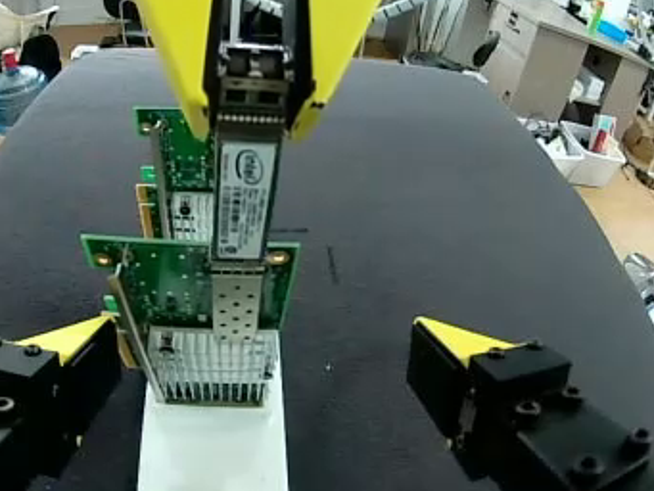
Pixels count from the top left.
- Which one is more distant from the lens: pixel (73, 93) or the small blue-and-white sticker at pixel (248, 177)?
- pixel (73, 93)
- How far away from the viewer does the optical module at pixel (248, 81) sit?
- 0.082 m
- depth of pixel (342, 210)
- 0.357 m
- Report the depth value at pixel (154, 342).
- 0.144 m
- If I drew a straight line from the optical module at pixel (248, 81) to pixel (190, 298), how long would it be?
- 0.078 m
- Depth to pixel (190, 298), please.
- 0.130 m
